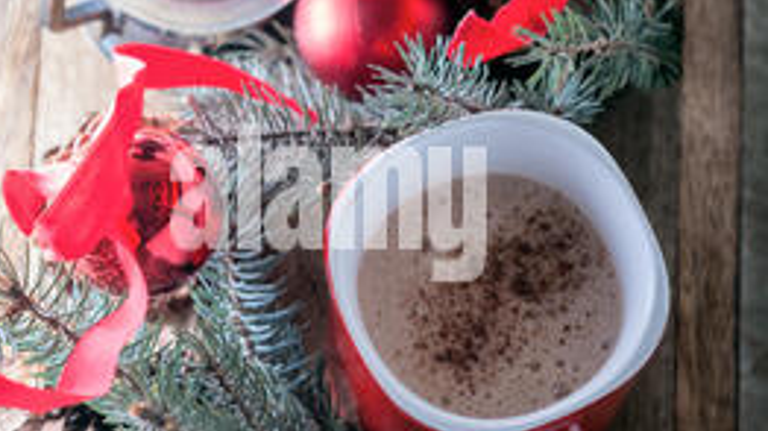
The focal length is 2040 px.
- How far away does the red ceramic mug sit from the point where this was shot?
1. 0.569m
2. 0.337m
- 1
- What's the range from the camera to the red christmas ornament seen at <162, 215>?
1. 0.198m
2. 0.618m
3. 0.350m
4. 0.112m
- 2
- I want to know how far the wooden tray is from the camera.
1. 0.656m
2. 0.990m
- 1
